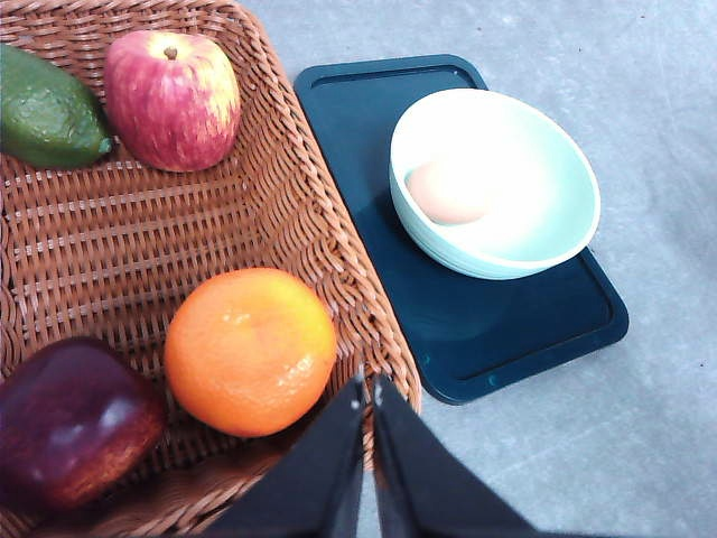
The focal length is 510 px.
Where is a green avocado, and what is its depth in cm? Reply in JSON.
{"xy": [45, 111], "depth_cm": 25.9}
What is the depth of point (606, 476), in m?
0.305
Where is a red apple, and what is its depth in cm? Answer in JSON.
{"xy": [171, 99], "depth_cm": 26.0}
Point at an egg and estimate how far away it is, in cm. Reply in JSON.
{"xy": [448, 193], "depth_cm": 33.0}
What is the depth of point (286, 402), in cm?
21.5
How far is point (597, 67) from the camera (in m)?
0.505
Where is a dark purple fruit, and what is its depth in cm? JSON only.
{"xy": [67, 421], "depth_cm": 18.6}
